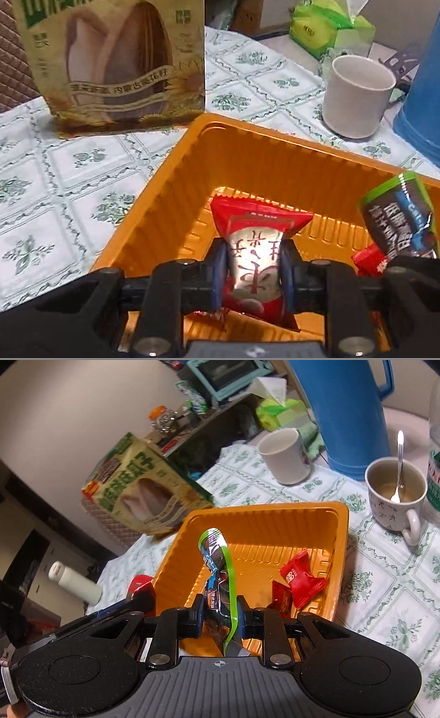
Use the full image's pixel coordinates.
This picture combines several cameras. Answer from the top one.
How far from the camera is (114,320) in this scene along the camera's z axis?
8.6 centimetres

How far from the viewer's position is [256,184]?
13.56 inches

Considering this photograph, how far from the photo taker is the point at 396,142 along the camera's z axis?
42.0 cm

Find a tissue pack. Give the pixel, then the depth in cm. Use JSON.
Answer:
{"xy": [330, 20], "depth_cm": 52.9}

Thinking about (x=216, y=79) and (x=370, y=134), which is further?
(x=216, y=79)

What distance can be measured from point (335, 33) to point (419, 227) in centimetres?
44.8

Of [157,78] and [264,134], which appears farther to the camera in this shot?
[157,78]

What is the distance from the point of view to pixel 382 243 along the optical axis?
18.7cm

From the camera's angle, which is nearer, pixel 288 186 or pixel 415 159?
pixel 288 186

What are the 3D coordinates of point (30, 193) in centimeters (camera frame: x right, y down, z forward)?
(-20.4, 1.8, 33.5)

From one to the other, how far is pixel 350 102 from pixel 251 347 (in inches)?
14.74

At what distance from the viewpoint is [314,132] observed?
430mm

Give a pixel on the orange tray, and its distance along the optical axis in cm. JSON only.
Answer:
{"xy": [171, 165], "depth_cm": 28.5}

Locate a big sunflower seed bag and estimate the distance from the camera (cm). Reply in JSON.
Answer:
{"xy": [110, 29], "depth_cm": 30.6}

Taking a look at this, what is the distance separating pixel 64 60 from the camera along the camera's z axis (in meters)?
0.320

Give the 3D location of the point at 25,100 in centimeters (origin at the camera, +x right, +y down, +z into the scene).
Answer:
(-60.9, -23.4, 94.2)

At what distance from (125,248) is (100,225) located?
0.328 feet

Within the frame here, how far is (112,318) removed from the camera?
0.084 metres

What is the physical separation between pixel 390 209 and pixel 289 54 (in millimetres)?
479

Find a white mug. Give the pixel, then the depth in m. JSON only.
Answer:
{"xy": [358, 95], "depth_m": 0.371}

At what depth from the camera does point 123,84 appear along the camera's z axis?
1.171 ft
